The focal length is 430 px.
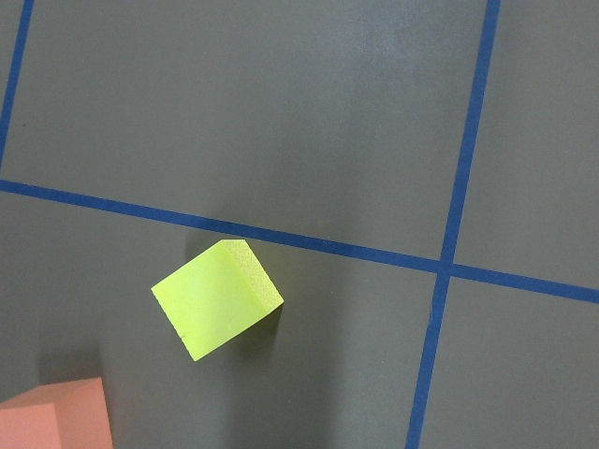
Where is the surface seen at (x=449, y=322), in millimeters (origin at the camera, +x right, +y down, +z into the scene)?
(116, 77, 333)

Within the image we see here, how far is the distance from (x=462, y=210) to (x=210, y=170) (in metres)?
0.206

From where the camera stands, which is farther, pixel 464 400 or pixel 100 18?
pixel 100 18

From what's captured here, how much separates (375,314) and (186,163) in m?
0.200

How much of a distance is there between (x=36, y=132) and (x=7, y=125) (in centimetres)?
3.1

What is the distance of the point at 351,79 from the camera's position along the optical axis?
0.348 m

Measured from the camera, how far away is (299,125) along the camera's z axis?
0.353 m

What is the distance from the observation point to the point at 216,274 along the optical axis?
0.295 metres

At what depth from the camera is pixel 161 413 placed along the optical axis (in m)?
0.362

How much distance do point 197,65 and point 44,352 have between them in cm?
28.3

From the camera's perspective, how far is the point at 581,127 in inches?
12.75

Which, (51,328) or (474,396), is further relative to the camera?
(51,328)

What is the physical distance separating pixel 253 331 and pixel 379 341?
0.102 m

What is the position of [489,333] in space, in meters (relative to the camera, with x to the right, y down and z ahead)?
(0.145, 0.084, 0.329)

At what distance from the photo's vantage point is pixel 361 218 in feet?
1.129

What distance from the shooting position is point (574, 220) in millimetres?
323

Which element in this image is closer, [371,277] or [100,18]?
[371,277]

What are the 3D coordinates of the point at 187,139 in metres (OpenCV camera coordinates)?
(-0.095, -0.070, 0.365)

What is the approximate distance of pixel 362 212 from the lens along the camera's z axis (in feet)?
1.129

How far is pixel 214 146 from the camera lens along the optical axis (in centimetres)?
36.2

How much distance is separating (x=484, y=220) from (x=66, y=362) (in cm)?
36.8
